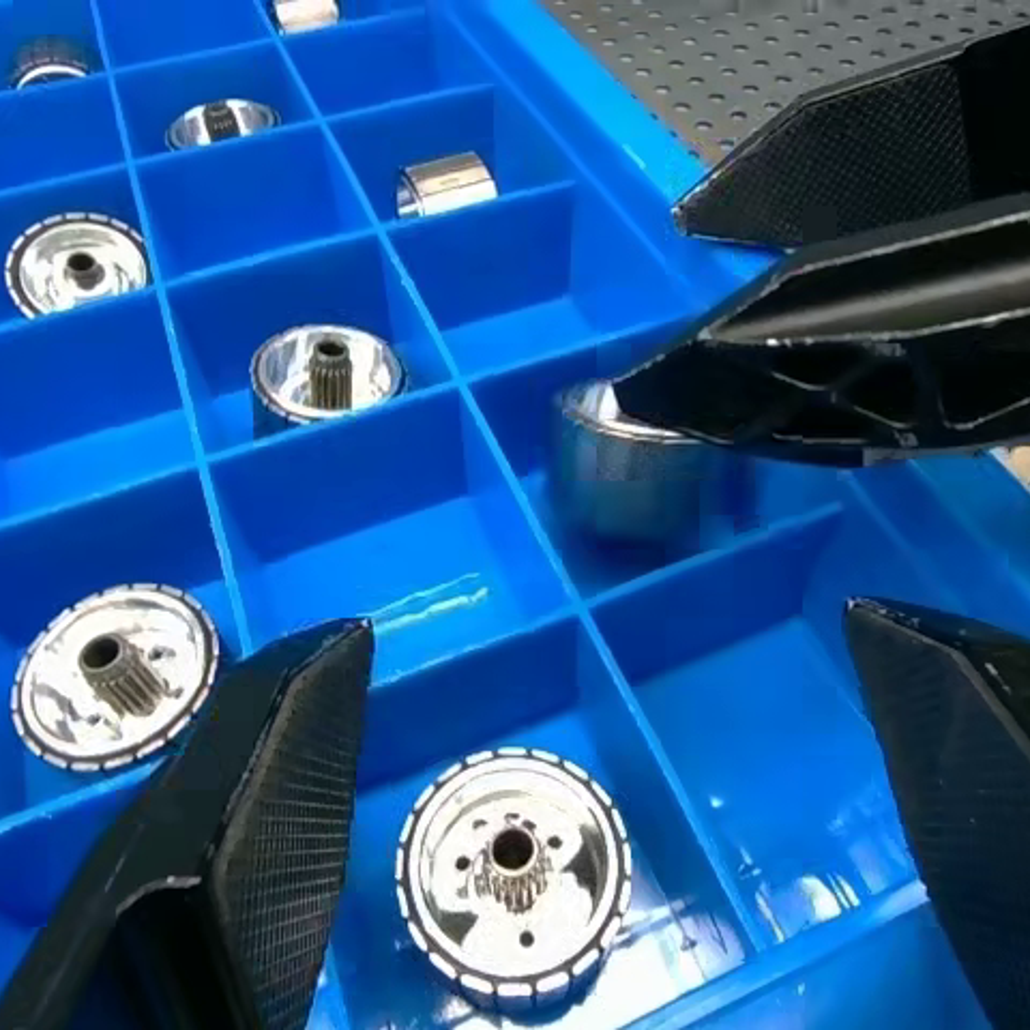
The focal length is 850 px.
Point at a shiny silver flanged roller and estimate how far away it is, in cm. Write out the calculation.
Position in the image: (516, 857)
Edge pixels: (457, 987), (569, 763)
Size in the image = sqrt((569 - 457)**2 + (987 - 763)**2) = 250 px
True size ~ 3.7 cm
Distance = focal length * true size / size in the image = 850 * 3.7 / 250 = 12.6 cm
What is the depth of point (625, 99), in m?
0.204
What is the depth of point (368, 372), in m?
0.192
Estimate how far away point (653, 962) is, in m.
0.142
